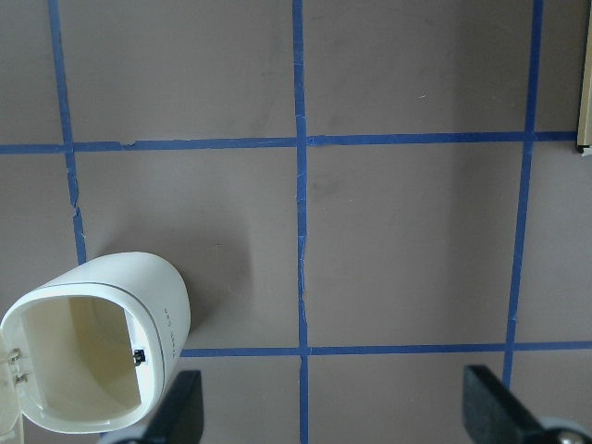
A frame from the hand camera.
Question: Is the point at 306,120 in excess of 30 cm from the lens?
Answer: yes

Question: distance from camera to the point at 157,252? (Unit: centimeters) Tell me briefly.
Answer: Maybe 46.9 cm.

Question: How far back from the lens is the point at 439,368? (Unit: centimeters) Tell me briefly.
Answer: 50.0 cm, roughly.

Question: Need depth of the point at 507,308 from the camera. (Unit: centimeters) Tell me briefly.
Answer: Maybe 48.4 cm.

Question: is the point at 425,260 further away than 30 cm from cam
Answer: yes

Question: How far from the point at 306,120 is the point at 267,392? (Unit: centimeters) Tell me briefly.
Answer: About 31.7 cm apart.

